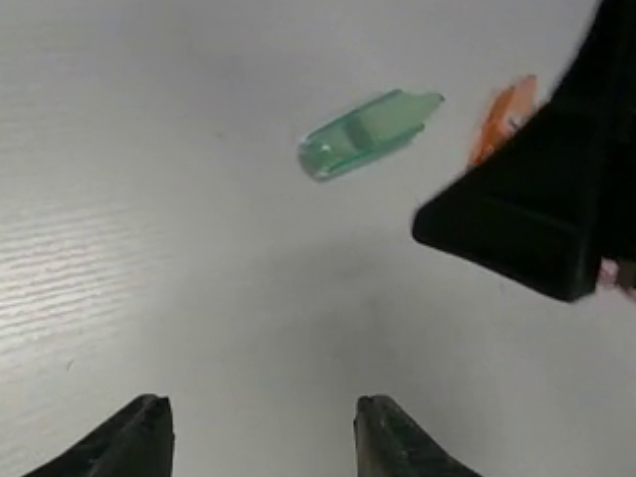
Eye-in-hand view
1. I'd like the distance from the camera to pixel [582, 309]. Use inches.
Approx. 18.5 inches
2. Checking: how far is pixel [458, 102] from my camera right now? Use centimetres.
Approx. 47.8 centimetres
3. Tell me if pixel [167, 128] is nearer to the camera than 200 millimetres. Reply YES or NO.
NO
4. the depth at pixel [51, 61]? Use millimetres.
Approx. 320 millimetres
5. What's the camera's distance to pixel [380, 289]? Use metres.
Approx. 0.377 metres
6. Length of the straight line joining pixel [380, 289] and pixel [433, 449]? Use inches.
Approx. 10.5 inches
